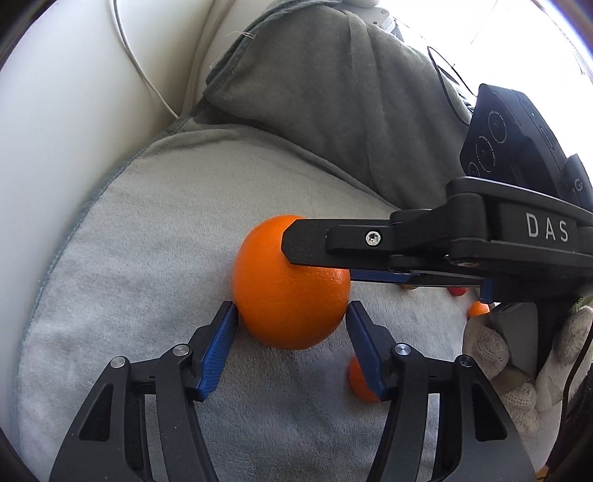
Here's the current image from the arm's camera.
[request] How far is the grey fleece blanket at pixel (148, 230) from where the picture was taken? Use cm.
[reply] 13.3
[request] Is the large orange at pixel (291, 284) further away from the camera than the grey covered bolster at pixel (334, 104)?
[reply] No.
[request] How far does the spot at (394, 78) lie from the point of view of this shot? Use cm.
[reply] 17.6
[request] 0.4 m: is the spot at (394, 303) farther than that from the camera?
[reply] No.
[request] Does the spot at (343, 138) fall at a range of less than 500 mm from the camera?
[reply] Yes.
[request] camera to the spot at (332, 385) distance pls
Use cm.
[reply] 12.0
